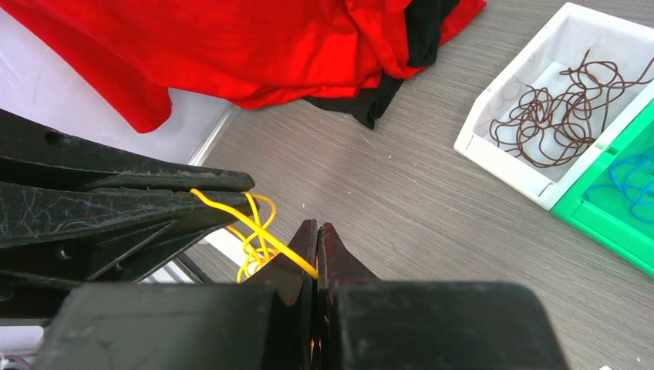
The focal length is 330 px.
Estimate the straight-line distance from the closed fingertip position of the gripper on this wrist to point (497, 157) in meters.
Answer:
0.29

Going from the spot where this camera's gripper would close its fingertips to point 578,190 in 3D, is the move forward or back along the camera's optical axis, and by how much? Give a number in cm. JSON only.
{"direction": "forward", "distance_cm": 15.8}

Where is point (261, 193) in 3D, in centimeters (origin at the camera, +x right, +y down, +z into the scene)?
(-9.6, 0.6, 51.6)

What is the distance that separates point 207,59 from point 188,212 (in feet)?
1.26

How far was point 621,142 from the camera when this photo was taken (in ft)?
0.94

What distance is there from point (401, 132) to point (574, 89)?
0.667 feet

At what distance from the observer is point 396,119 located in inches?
18.42

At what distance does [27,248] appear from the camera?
117mm

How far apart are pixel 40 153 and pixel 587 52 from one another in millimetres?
471

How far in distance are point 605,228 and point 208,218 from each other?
346 mm

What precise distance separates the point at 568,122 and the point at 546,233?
127 millimetres

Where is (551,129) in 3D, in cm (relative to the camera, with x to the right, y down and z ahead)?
(26.5, -7.0, 38.3)

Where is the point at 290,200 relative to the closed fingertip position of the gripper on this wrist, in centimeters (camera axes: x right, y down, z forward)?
(-4.5, -0.1, 34.2)

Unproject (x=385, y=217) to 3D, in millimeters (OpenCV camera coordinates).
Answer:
(80, 37, 428)

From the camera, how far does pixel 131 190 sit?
0.429ft

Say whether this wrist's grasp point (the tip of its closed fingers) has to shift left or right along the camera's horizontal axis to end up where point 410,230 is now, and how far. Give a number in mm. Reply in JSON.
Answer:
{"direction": "right", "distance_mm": 111}

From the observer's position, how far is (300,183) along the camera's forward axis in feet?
1.62

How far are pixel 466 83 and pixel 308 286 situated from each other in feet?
1.47

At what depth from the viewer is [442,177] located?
41.7cm

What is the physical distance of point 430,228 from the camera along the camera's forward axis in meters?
0.40

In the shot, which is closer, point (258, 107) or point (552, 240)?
point (552, 240)

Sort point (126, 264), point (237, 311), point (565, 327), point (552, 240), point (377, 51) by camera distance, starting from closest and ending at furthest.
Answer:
point (237, 311) → point (126, 264) → point (565, 327) → point (552, 240) → point (377, 51)

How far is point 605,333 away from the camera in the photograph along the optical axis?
310mm

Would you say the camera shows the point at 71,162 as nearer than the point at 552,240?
Yes

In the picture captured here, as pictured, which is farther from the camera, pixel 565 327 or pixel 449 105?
pixel 449 105

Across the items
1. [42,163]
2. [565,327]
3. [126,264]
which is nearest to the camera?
[42,163]

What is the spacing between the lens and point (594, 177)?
11.58 inches
